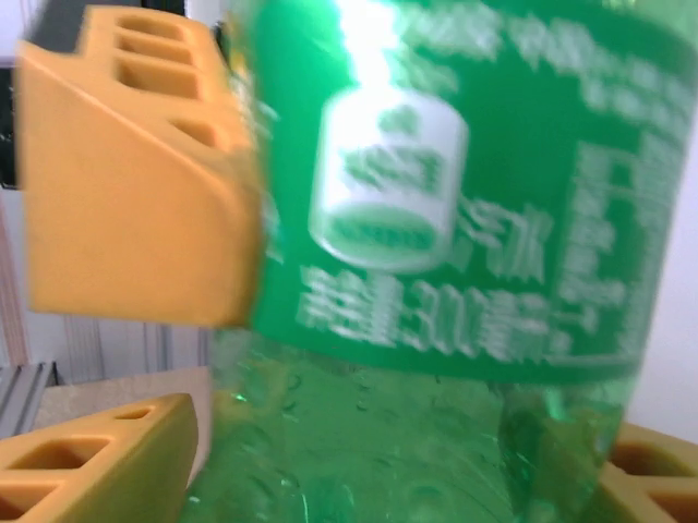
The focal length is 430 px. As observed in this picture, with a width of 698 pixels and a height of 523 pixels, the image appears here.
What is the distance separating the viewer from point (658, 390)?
1.965 ft

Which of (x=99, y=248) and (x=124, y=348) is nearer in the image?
(x=99, y=248)

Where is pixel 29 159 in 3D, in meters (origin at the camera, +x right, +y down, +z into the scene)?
(-0.036, -0.011, 0.049)

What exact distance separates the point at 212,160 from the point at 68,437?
0.059 meters

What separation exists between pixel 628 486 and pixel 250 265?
5.9 centimetres

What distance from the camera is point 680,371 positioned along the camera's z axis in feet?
1.878

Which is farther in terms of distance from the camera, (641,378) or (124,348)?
(124,348)

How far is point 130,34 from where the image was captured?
65 mm

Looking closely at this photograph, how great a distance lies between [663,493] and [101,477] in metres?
0.079

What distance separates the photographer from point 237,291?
0.045m

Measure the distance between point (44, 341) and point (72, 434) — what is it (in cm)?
80.0

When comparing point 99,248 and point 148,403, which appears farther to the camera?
point 148,403

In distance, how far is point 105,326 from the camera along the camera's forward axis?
747 mm

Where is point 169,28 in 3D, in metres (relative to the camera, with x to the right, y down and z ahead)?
(-0.031, -0.040, 0.074)

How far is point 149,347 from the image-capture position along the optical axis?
2.598 ft

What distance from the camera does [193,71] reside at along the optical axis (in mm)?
61

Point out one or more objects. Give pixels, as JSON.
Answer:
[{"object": "bottle", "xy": [458, 283]}]

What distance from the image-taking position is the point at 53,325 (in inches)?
28.10
